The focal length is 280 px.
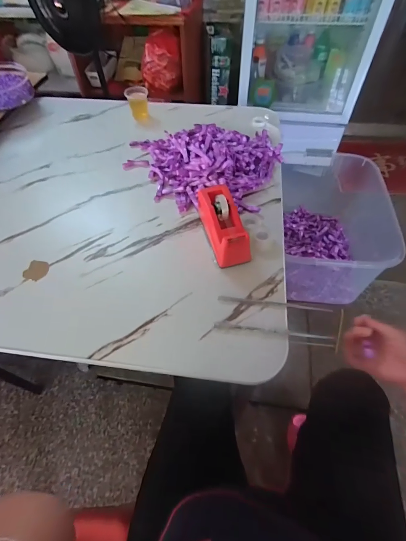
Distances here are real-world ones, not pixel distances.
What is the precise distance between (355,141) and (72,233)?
7.366 ft

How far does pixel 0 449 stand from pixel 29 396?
17.7 centimetres

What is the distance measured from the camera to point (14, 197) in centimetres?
63.7

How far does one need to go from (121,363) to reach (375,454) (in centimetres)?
45.9

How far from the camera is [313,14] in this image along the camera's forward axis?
132.2cm

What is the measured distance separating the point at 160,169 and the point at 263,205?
0.850 feet

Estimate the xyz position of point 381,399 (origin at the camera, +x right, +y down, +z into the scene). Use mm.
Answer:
(332, 240, 526)

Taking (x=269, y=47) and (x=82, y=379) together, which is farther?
(x=269, y=47)

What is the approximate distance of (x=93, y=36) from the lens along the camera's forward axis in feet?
3.83

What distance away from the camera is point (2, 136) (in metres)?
0.78

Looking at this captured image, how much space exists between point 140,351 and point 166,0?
5.507 feet

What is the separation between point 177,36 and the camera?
1.44 metres

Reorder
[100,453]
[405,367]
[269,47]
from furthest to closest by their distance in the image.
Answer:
[269,47], [100,453], [405,367]

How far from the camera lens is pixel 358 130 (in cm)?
205.4

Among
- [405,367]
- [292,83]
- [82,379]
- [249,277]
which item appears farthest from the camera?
[292,83]

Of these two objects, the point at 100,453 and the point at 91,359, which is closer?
the point at 91,359

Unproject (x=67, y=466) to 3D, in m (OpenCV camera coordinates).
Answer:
(-0.458, 0.660, 0.954)

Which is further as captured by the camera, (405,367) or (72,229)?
(72,229)

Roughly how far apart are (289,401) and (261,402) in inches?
4.43

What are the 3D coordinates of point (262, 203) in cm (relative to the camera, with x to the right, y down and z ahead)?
(12.9, -14.7, 61.5)

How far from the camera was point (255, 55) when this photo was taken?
1549 mm

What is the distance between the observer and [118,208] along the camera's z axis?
0.61m

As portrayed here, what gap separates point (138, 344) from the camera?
0.43 meters
